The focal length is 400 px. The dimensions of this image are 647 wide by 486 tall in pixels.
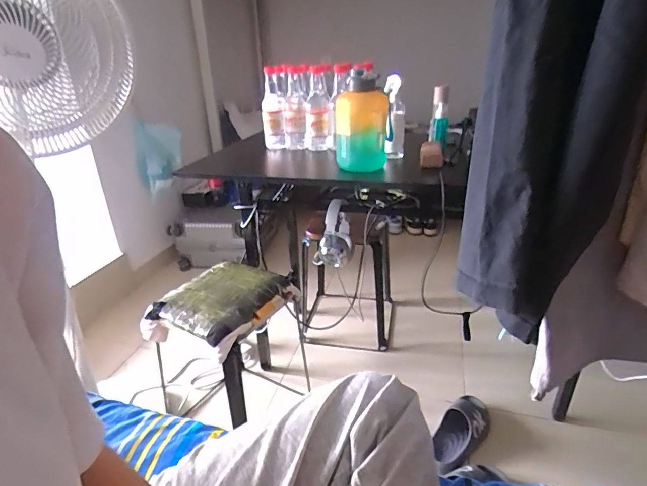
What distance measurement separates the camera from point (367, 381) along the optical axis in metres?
0.489

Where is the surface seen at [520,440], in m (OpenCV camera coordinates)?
(0.566, 0.568, 1.156)

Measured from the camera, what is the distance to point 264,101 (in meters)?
1.174

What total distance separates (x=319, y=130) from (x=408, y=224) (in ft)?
4.051

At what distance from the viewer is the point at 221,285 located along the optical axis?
104.9 cm

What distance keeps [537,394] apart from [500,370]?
100.1 centimetres

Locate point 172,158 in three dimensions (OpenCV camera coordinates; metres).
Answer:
(-0.713, -0.399, 1.898)

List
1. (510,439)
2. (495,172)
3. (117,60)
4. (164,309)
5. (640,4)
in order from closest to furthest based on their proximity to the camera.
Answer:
(640,4) → (495,172) → (117,60) → (164,309) → (510,439)

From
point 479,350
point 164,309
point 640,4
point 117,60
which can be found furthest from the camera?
point 479,350

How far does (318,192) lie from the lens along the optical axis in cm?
123.1

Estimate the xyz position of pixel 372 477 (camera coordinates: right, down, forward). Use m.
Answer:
(0.049, 0.235, 0.402)

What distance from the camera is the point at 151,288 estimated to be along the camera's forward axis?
2099mm

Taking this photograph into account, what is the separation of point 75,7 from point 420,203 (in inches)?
33.26

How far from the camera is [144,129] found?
73.68 inches

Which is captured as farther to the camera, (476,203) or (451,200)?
(451,200)

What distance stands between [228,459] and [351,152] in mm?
740

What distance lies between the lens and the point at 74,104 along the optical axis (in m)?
0.792

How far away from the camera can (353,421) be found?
44.0 cm

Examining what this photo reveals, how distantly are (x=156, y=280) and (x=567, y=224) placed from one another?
206.7 centimetres

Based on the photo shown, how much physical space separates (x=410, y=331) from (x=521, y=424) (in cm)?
51.7

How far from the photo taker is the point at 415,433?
1.468ft

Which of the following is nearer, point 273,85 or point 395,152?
point 395,152

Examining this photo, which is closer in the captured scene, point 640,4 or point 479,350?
point 640,4
